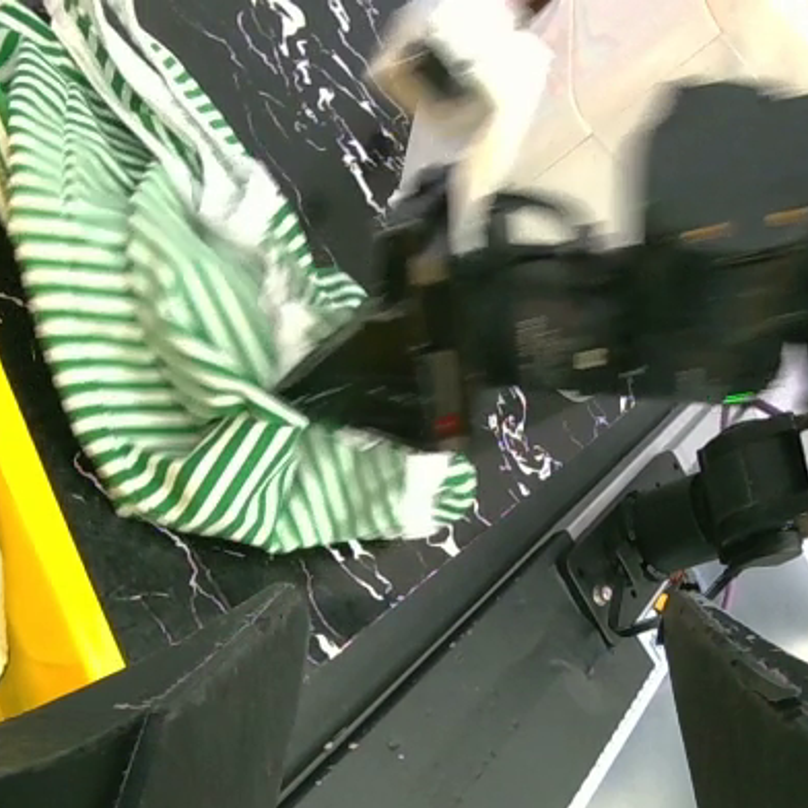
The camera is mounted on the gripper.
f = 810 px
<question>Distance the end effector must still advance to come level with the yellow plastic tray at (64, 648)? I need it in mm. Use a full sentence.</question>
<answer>Ignoring sideways offset, the yellow plastic tray at (64, 648) is ahead of the fingertips along the gripper's axis by 45 millimeters.</answer>
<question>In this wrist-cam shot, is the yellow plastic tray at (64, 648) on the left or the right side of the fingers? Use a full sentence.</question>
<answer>The side of the gripper that the yellow plastic tray at (64, 648) is on is the left.</answer>
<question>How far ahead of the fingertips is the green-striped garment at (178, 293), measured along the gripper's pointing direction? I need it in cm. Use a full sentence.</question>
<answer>Moving straight along its axis, the tool tip reaches the level of the green-striped garment at (178, 293) after 19.0 centimeters.</answer>
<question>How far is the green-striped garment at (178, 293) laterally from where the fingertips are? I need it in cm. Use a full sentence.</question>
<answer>The arm's lateral step to align the jaws with the green-striped garment at (178, 293) is 12.9 centimeters left.</answer>
